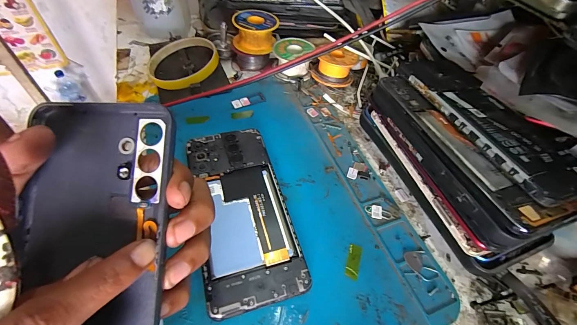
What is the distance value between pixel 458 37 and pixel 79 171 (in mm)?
374

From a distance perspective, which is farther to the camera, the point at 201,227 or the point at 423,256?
the point at 423,256

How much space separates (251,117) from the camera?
12.07 inches

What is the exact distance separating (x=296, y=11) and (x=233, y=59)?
10.6cm

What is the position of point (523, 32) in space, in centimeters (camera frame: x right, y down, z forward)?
(26.0, -14.4, 31.1)

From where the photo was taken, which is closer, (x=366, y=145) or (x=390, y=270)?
(x=390, y=270)

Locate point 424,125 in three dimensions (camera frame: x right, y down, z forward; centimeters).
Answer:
(10.2, -2.8, 21.0)

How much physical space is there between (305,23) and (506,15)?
0.804ft

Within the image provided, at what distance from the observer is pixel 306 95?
0.33 m

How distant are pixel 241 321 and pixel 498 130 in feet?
0.74

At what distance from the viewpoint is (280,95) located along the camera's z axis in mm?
334

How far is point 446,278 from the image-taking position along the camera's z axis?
0.21 metres

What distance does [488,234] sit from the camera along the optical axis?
0.585 ft

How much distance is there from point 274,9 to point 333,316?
35.9 centimetres

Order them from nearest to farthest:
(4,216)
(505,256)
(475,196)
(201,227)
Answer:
(4,216) → (201,227) → (475,196) → (505,256)

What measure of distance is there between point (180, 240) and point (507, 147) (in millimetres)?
216

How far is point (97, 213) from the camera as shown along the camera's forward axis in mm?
136

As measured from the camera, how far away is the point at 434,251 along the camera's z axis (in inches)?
8.98

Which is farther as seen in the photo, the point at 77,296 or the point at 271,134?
the point at 271,134

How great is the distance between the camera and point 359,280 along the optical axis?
0.681ft

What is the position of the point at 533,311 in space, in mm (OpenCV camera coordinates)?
(172, 105, 198)

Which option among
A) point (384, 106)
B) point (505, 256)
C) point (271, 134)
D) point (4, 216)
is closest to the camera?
point (4, 216)

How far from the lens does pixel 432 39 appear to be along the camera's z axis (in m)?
0.30
